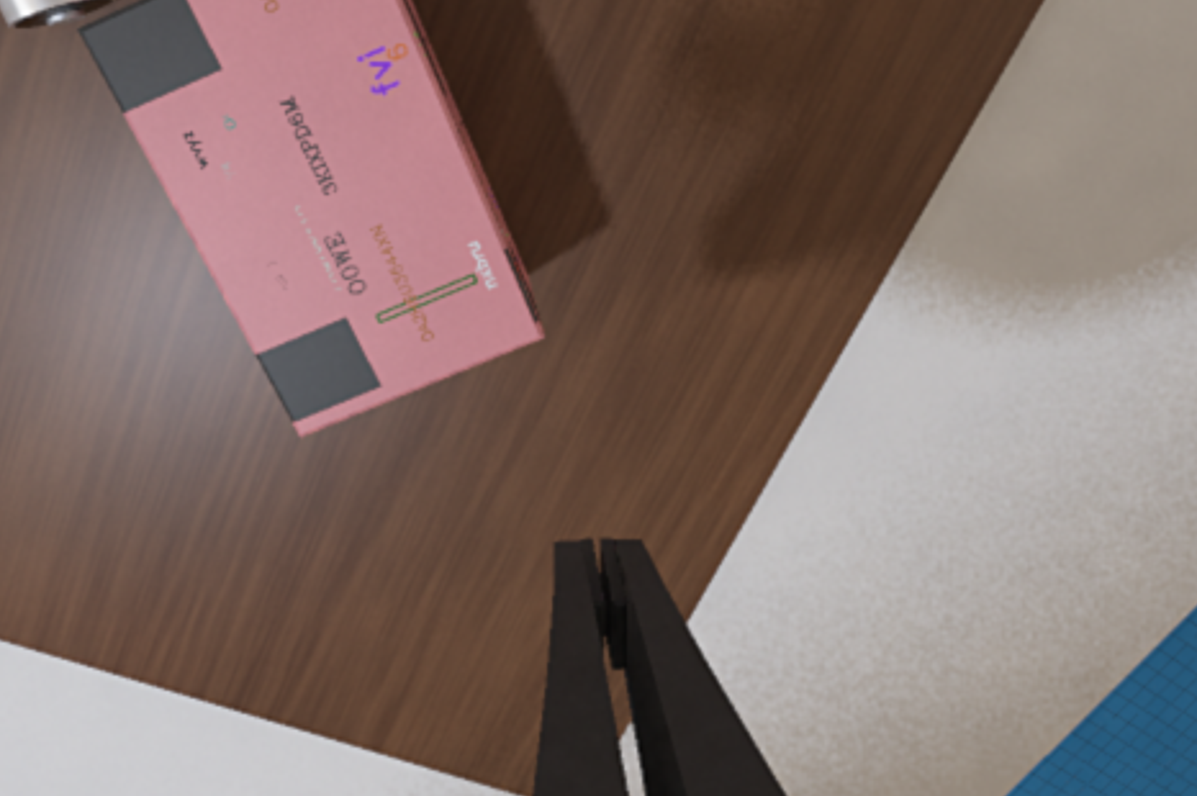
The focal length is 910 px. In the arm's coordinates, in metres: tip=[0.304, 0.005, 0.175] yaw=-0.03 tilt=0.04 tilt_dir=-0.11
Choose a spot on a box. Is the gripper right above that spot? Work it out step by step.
Box: at (322, 168)
Where the gripper would land: (540, 353)
Gap right in the image ≈ -0.035 m
Gap up in the image ≈ 0.045 m
Image right, in the arm's axes = (cos(yaw), sin(yaw)) = (cos(-0.03), sin(-0.03)) = (1.000, -0.030)
Image up, in the arm's axes = (-sin(yaw), cos(yaw)) = (0.030, 1.000)
Move = gap right * image right + gap up * image up = -0.035 * (1.000, -0.030) + 0.045 * (0.030, 1.000) = (-0.034, 0.046) m
Goal = tip + move = (0.304, 0.005) + (-0.034, 0.046) = (0.270, 0.051) m
Distance to move = sqrt((-0.034)^2 + 0.046^2) = 0.057 m
Lined up (within 0.02 m)? 0.057 >= 0.02, so no
